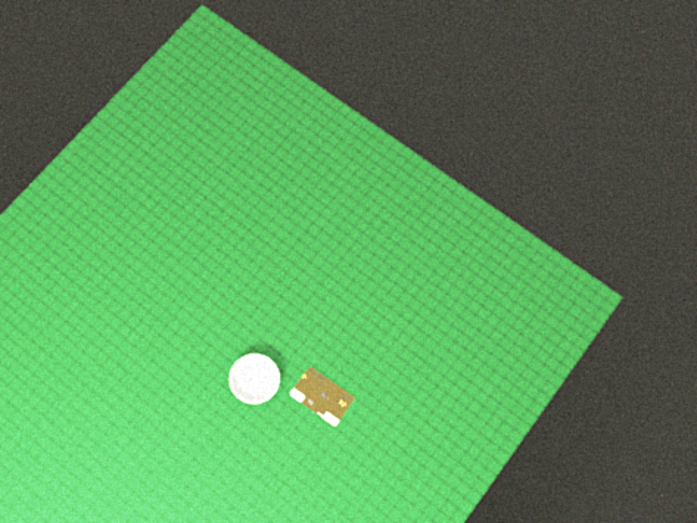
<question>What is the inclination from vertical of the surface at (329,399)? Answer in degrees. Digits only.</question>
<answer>90</answer>
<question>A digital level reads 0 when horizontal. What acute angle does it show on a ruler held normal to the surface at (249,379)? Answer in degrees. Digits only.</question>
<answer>90</answer>
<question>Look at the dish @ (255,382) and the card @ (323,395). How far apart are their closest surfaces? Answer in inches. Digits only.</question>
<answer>0.9</answer>
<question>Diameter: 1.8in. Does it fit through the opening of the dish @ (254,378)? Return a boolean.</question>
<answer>true</answer>
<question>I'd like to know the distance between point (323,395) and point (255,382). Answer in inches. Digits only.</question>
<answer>4.2</answer>
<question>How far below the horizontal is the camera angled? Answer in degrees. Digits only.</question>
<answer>71</answer>
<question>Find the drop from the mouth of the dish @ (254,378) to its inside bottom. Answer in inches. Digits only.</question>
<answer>0.5</answer>
